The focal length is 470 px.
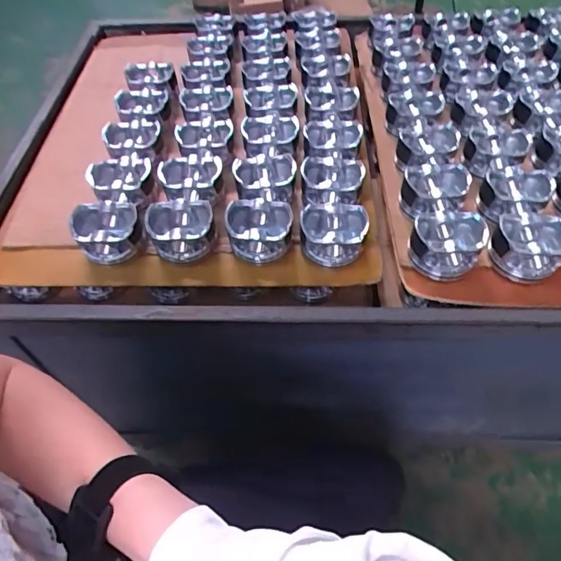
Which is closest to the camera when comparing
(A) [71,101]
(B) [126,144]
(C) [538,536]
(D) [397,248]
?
(D) [397,248]

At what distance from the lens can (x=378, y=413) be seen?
0.793 metres

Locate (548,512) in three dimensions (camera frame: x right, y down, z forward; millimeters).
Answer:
(590, 511, 1028)

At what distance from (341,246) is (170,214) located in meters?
0.217

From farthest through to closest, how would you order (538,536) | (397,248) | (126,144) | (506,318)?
(538,536)
(126,144)
(397,248)
(506,318)

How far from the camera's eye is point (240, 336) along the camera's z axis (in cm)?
55.8

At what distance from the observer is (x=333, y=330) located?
1.755 ft

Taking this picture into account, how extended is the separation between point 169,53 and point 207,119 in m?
0.277

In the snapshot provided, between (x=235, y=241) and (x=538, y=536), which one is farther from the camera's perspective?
(x=538, y=536)

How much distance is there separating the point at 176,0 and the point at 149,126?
2.029 meters

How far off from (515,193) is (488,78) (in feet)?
0.800

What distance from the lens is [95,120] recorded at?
0.808 metres

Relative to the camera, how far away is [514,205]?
22.66 inches

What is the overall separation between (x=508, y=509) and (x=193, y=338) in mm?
919

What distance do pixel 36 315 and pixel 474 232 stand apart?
1.699 feet

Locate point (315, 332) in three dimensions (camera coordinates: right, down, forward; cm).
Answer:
(4.1, 6.0, 53.8)

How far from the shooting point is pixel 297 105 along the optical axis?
70.8 centimetres

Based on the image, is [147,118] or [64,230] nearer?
[64,230]

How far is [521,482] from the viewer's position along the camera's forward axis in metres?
1.121

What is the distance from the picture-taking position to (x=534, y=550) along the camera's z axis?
3.250ft

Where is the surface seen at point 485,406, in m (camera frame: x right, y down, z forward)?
(0.328, 0.202, 0.747)

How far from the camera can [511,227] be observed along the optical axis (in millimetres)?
554

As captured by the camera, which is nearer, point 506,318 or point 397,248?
point 506,318
